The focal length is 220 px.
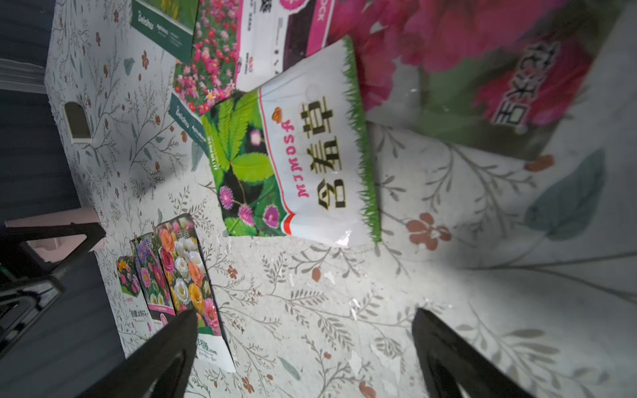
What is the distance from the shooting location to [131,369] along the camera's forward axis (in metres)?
0.068

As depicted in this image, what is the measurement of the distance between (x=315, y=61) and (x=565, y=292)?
0.152 meters

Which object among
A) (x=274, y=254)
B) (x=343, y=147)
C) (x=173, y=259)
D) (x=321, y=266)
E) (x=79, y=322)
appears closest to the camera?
(x=343, y=147)

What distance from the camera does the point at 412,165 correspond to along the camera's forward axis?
113 mm

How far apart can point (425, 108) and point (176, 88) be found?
227mm

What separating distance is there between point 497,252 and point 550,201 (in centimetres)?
2.7

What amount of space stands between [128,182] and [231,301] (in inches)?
9.76

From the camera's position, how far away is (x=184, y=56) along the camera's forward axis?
0.204m

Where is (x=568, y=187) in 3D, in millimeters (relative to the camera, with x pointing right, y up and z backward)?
(98, 3, -84)

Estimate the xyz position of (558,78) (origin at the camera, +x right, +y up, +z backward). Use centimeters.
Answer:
(9.1, 3.9, -8.1)

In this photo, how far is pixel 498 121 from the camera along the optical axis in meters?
0.092

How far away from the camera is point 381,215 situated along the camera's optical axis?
0.414 ft

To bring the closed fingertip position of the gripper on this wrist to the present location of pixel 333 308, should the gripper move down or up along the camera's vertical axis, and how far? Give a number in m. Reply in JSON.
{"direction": "down", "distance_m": 0.024}

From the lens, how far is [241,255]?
207 mm

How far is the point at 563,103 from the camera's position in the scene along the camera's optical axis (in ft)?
0.266

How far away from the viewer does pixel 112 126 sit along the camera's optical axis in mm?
334

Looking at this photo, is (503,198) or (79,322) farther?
(79,322)

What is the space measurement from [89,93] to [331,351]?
1.668 ft

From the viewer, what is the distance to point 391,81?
0.112 metres

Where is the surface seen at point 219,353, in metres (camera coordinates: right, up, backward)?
(-0.102, -0.169, -0.256)

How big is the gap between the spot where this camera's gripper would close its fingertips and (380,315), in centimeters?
6.3

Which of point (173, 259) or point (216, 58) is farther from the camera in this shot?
point (173, 259)

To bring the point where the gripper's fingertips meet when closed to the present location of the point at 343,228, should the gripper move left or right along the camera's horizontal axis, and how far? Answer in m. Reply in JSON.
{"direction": "right", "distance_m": 0.020}

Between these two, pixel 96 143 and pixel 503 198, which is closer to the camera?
pixel 503 198

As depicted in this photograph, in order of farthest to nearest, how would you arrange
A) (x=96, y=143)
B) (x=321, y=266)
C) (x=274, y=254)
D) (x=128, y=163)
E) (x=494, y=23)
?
(x=96, y=143), (x=128, y=163), (x=274, y=254), (x=321, y=266), (x=494, y=23)

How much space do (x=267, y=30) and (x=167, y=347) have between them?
0.170m

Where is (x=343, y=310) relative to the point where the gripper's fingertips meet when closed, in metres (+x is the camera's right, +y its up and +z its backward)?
(0.023, -0.023, -0.057)
